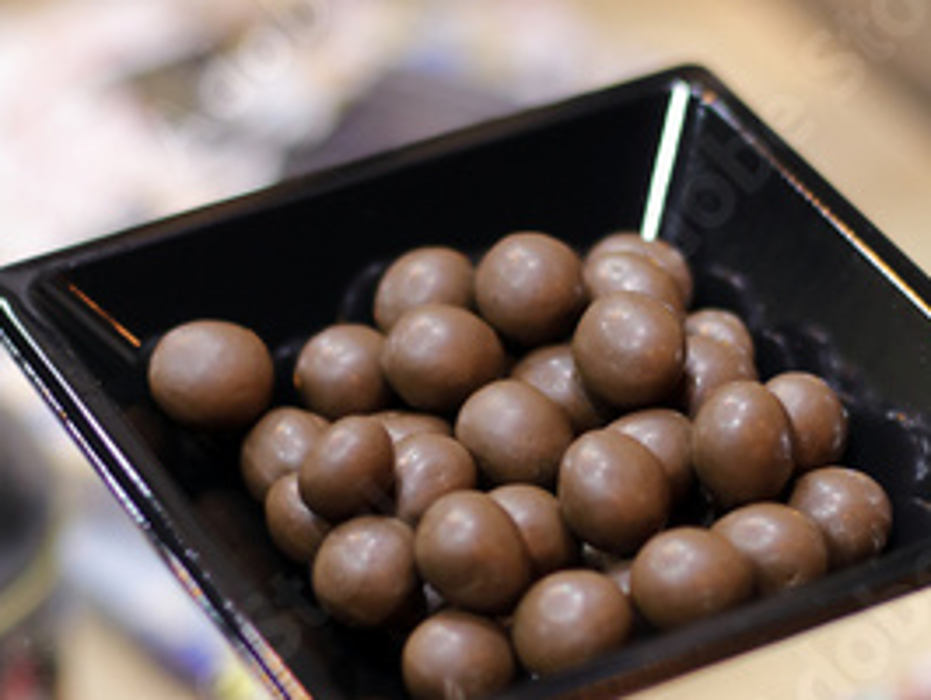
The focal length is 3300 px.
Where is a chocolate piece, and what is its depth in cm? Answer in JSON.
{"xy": [211, 376], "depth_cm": 42.0}
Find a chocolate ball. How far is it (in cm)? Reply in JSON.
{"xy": [743, 446], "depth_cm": 41.0}
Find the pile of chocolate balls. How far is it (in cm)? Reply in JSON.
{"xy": [533, 456], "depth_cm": 41.9}
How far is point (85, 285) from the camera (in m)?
0.423
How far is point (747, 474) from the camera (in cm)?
41.2
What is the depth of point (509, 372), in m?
0.434
